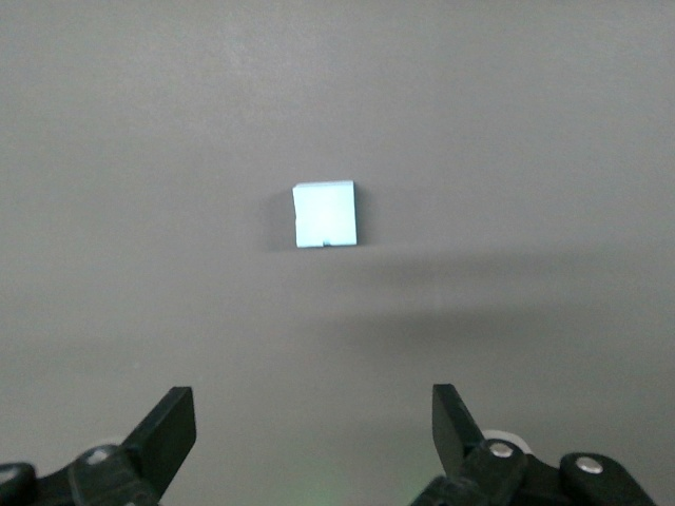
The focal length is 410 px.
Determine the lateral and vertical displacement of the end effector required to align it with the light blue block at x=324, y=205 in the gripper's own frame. Left by 0.6 cm and up by 9.2 cm
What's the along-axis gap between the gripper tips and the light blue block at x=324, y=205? Around 24.5 cm
